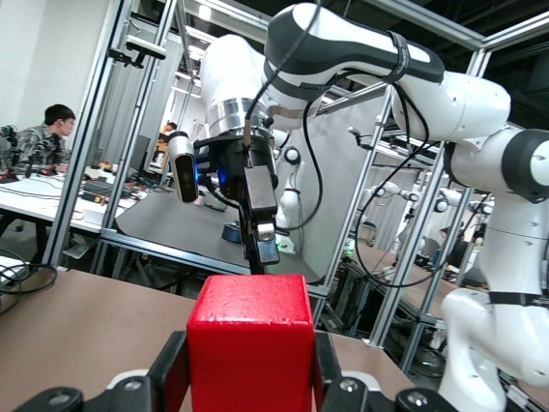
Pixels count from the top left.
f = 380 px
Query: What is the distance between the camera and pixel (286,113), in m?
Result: 0.581m
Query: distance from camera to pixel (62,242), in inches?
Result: 45.0in
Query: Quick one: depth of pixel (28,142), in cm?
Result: 231.0cm
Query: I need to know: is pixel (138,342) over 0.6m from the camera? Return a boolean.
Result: true
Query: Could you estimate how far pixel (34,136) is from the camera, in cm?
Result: 243.7cm
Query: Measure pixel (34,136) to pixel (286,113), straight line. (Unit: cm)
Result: 246.6cm
